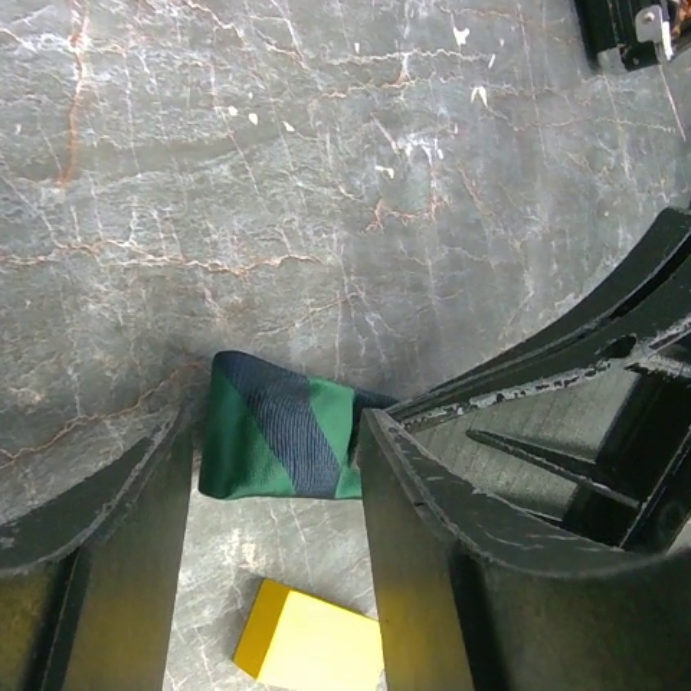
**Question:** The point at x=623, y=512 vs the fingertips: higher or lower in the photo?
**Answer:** lower

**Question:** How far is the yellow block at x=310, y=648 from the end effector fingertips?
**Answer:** 7.5 centimetres

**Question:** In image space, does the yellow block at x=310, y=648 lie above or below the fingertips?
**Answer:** below

